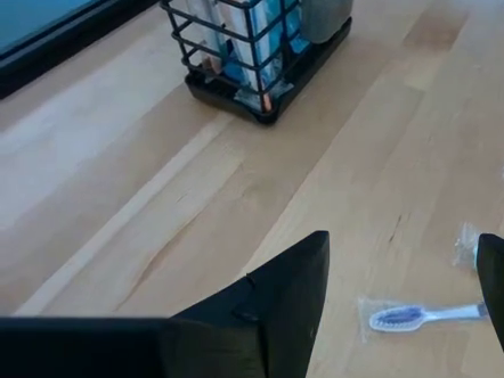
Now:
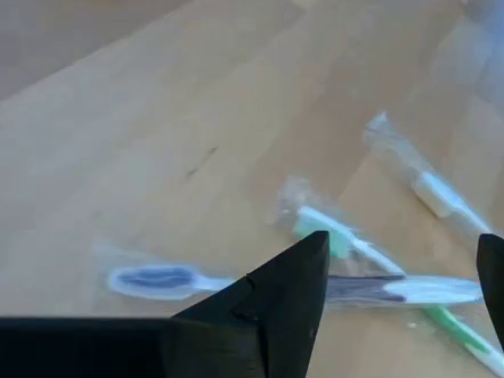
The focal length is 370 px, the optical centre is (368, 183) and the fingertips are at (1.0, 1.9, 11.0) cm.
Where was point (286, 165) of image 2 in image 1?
[453, 217]
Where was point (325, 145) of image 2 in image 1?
[476, 194]
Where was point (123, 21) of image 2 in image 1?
[315, 148]
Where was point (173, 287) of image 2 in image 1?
[411, 321]
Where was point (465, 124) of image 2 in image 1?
out of view
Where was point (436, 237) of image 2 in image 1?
out of view
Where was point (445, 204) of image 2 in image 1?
out of view
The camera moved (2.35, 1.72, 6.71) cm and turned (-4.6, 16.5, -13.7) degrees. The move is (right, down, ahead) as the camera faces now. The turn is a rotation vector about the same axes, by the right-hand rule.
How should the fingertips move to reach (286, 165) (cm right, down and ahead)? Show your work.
Match in image 1: (453, 217)
Lens distortion: small
With the camera's turn undone = (453, 217) rotated by (4.6, -16.5, 13.7) degrees = (339, 193)
Disparity in x = 339 − 286 = 53 px
Pixels from centre = 339 − 368 = -29 px
Depth = (focal length × move right − pixels from centre × move ahead) / disparity = (370 × 2.35 − (-29) × 6.71) / 53 = (869.5 − (-194.59)) / 53 = 1064.09 / 53 = 20.1 cm
Right of the camera = (x − centre x) × depth / focal length = (286 − 368) × 20.1 / 370 = -4.5 cm
Down from the camera = (y − centre y) × depth / focal length = (165 − 183) × 20.1 / 370 = -1.0 cm
From the fingertips = (right, down, depth) − fingertips = (-4.5, -1.0, 20.1) − (1.0, 1.9, 11.0) = (-5.5, -2.9, 9.1) cm
Between the fingers? no
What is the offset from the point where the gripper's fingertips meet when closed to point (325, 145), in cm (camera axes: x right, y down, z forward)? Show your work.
Match in image 1: (476, 194)
Lens distortion: small
With the camera's turn undone = (476, 194) rotated by (4.6, -16.5, 13.7) degrees = (365, 176)
Disparity in x = 365 − 325 = 40 px
Pixels from centre = 365 − 368 = -3 px
Depth = (focal length × move right − pixels from centre × move ahead) / disparity = (370 × 2.35 − (-3) × 6.71) / 40 = (869.5 − (-20.13)) / 40 = 889.63 / 40 = 22.2 cm
Right of the camera = (x − centre x) × depth / focal length = (325 − 368) × 22.2 / 370 = -2.6 cm
Down from the camera = (y − centre y) × depth / focal length = (145 − 183) × 22.2 / 370 = -2.3 cm
From the fingertips = (right, down, depth) − fingertips = (-2.6, -2.3, 22.2) − (1.0, 1.9, 11.0) = (-3.6, -4.2, 11.2) cm
Between the fingers? no
